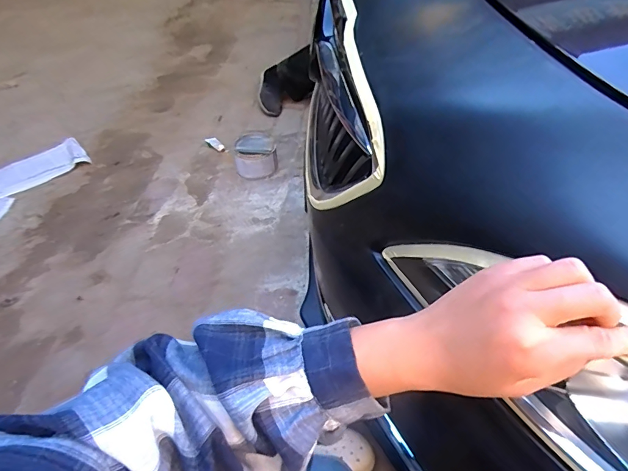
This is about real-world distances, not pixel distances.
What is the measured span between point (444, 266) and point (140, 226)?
3.814 feet

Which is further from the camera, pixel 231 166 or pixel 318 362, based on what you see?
pixel 231 166

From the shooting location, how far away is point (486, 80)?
38.1cm

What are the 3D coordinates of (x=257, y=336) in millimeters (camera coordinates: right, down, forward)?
(-45, 81, 334)

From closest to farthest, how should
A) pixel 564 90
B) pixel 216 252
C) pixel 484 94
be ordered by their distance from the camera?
1. pixel 564 90
2. pixel 484 94
3. pixel 216 252

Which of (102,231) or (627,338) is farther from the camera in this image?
(102,231)

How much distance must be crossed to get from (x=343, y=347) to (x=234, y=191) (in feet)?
3.91

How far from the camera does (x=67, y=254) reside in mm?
1261

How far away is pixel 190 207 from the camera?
140.3cm

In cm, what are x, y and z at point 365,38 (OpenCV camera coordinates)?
(6.5, -24.7, 51.9)

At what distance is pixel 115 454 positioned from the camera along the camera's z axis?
264mm

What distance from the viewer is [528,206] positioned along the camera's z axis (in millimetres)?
332

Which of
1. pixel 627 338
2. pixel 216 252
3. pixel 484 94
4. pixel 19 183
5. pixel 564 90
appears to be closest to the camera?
pixel 627 338

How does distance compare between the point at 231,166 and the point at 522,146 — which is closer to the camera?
the point at 522,146

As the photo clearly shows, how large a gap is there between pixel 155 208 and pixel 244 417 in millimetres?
1229

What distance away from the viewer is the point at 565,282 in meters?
0.25

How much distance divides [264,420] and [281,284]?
0.89 meters

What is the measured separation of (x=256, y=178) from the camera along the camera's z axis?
1465 millimetres

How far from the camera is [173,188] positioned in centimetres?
146.0

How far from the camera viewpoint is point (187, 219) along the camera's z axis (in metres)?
1.36

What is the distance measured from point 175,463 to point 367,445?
602 millimetres

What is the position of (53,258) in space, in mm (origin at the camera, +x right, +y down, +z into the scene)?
(-784, 69, 1253)

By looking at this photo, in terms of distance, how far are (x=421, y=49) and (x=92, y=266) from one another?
1.16 m
